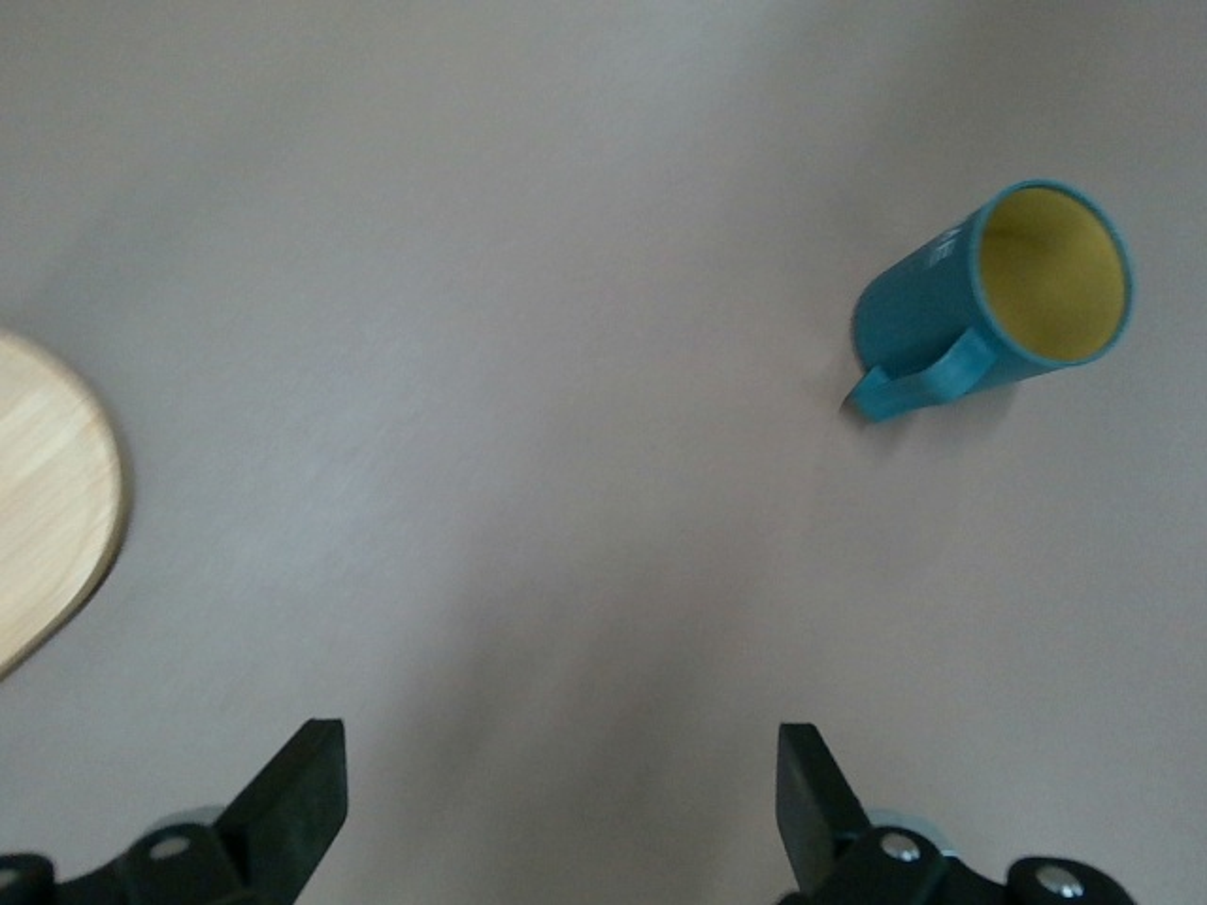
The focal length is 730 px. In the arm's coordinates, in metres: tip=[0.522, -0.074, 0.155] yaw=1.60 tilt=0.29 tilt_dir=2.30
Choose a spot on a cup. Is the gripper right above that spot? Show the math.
Cup: pixel (1021, 293)
Spot straight below the gripper: (506, 637)
Offset right in the image ~ 0.232 m
Offset up in the image ~ 0.152 m
Image right, in the arm's axes = (cos(yaw), sin(yaw)) = (cos(1.60), sin(1.60)) = (-0.029, 1.000)
Image up, in the arm's axes = (-sin(yaw), cos(yaw)) = (-1.000, -0.029)
Move = offset right * image right + offset up * image up = 0.232 * (-0.029, 1.000) + 0.152 * (-1.000, -0.029) = (-0.159, 0.228) m
New position = tip + move = (0.522, -0.074) + (-0.159, 0.228) = (0.363, 0.154) m
Length of the move = sqrt((-0.159)**2 + 0.228**2) = 0.278 m
Lined up (within 0.02 m)? 0.278 >= 0.02, so no
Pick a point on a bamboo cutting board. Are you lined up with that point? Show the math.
Bamboo cutting board: pixel (61, 466)
Spot straight below the gripper: (506, 637)
Offset right in the image ~ -0.175 m
Offset up in the image ~ 0.074 m
Image right, in the arm's axes = (cos(yaw), sin(yaw)) = (cos(1.60), sin(1.60)) = (-0.029, 1.000)
Image up, in the arm's axes = (-sin(yaw), cos(yaw)) = (-1.000, -0.029)
Move = offset right * image right + offset up * image up = -0.175 * (-0.029, 1.000) + 0.074 * (-1.000, -0.029) = (-0.069, -0.177) m
New position = tip + move = (0.522, -0.074) + (-0.069, -0.177) = (0.453, -0.251) m
Length of the move = sqrt((-0.069)**2 + (-0.177)**2) = 0.190 m
Lined up (within 0.02 m)? 0.190 >= 0.02, so no
